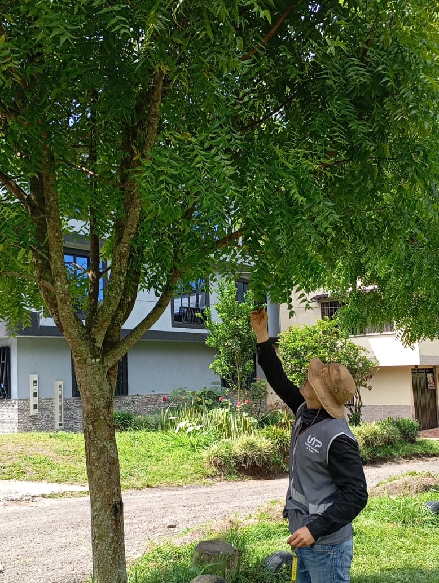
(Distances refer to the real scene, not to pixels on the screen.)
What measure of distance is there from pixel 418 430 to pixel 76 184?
61.5ft

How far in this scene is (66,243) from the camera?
2018 cm

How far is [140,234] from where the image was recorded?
4226 mm

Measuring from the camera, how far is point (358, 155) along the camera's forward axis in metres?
4.10

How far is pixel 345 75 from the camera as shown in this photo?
156 inches

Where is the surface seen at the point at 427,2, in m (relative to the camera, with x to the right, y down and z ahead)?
(1.31, -1.81, 4.25)

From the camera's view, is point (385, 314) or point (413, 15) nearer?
point (413, 15)

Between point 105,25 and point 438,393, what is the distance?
23.7 metres

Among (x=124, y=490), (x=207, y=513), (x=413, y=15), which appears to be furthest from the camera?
(x=124, y=490)

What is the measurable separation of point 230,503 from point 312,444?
754 cm

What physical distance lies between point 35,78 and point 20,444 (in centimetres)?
1245

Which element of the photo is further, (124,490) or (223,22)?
(124,490)

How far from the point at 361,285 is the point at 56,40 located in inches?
309

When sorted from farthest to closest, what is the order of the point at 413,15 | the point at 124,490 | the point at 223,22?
1. the point at 124,490
2. the point at 413,15
3. the point at 223,22

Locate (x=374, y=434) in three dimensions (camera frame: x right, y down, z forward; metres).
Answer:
(4.03, 3.73, 17.10)

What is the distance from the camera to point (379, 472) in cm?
1412

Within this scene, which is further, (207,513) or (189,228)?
(207,513)

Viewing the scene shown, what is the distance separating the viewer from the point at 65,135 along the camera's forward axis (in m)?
4.30

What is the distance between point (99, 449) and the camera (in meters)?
4.21

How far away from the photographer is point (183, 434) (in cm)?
1635

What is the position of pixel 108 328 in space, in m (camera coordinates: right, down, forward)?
(-0.74, 0.25, 4.48)

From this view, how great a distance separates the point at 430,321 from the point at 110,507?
7.13 metres

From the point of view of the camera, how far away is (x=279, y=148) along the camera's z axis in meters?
3.78
